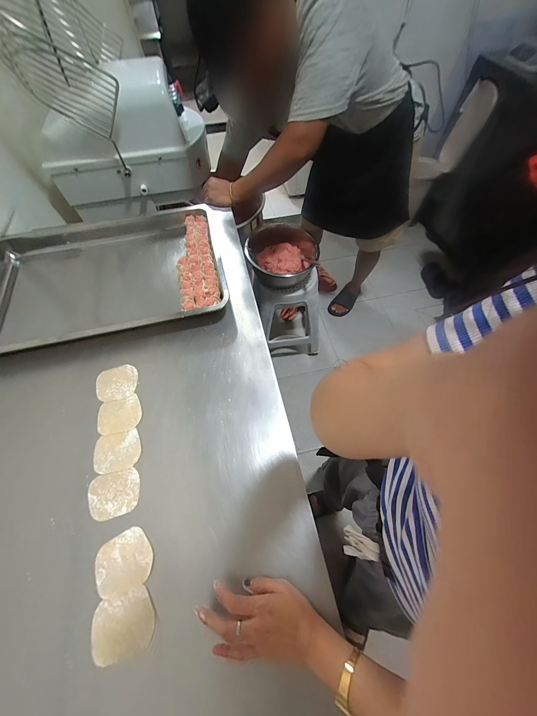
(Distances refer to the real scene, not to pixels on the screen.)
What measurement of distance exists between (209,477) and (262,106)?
3.797 feet

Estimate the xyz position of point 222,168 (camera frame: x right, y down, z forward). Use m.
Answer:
(-0.218, -0.889, 1.239)

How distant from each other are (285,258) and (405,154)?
2.058 feet

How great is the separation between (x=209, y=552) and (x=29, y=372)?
565 millimetres

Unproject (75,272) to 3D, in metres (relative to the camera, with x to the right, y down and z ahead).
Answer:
(-0.662, -0.292, 0.903)

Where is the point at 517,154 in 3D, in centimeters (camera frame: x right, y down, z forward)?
(86.4, -70.7, 91.6)

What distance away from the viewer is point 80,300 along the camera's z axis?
936mm

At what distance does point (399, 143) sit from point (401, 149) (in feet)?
0.157

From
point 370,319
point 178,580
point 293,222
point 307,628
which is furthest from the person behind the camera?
point 293,222

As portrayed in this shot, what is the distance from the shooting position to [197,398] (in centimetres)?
53.2

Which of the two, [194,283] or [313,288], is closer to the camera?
[194,283]

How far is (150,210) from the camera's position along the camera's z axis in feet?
3.394

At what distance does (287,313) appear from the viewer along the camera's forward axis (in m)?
1.609

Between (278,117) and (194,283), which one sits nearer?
(194,283)

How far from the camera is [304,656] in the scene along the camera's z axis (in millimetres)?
328

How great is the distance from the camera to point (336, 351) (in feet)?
5.049

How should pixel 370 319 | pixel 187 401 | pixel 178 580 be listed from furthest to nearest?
pixel 370 319 → pixel 187 401 → pixel 178 580

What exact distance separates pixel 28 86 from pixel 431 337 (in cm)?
115.6

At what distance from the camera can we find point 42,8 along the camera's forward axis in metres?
0.845

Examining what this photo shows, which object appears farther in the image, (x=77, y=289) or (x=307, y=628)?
(x=77, y=289)

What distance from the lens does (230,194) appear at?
85.3cm

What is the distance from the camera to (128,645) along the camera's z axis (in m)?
0.363

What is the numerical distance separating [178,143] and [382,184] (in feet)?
3.004
